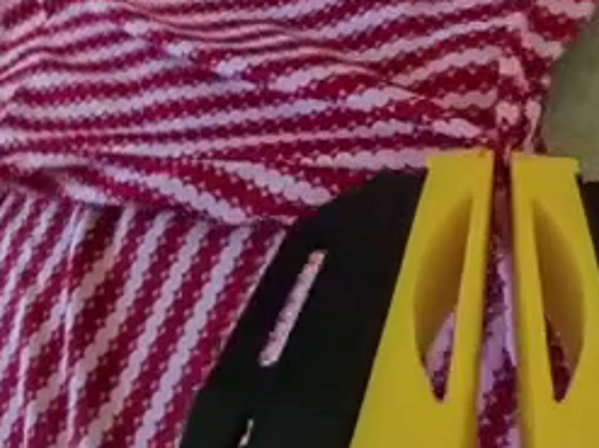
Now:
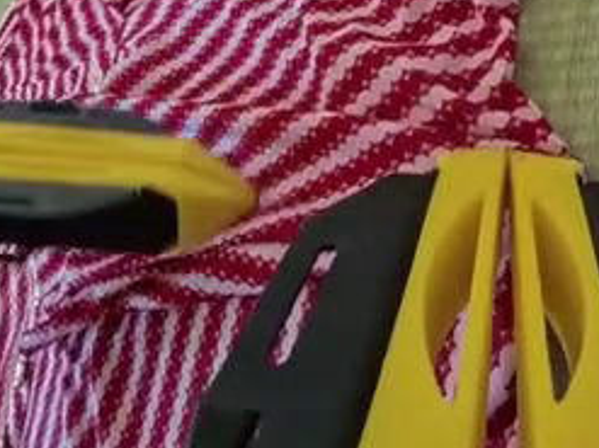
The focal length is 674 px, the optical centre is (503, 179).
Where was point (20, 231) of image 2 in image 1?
moved
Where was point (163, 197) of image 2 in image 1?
moved
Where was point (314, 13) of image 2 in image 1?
moved
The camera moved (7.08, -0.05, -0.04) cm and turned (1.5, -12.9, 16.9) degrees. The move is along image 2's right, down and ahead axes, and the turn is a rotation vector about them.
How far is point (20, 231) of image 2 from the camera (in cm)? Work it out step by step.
In image 1: it moved, so can't triangulate
Depth ≈ 14.6 cm
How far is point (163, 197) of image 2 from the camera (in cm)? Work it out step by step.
In image 1: it moved, so can't triangulate
Depth ≈ 15.7 cm
